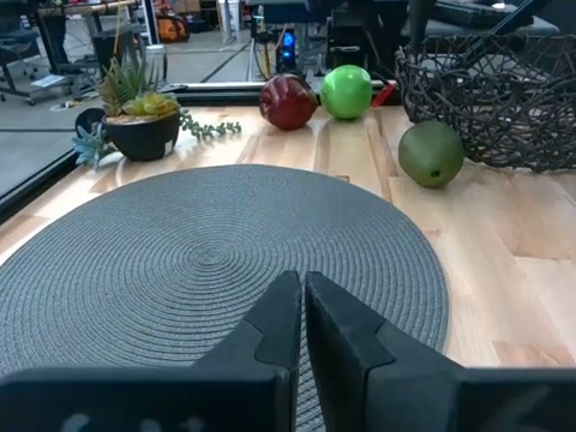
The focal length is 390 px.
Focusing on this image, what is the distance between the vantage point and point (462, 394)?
0.036 meters

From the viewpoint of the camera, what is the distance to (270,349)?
0.062 meters

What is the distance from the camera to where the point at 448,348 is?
245mm

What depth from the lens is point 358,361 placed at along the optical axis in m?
0.061

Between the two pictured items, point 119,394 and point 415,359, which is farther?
point 415,359

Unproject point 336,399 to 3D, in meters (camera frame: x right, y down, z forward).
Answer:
(0.009, 0.035, 0.074)

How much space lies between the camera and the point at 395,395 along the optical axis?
49mm

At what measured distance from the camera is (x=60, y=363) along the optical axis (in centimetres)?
23.0

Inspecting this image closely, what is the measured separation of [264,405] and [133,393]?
12 mm

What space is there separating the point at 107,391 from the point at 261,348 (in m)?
0.032

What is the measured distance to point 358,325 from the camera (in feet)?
0.236

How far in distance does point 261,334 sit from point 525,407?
0.136ft

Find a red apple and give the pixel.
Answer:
(287,102)

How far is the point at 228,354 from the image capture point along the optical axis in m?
0.061

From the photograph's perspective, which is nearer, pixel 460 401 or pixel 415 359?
pixel 460 401

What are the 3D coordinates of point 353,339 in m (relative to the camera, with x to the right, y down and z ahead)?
(0.011, 0.021, 0.067)

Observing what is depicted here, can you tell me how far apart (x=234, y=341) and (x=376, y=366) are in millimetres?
23

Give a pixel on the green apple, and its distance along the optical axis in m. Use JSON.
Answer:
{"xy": [347, 91], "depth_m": 0.564}
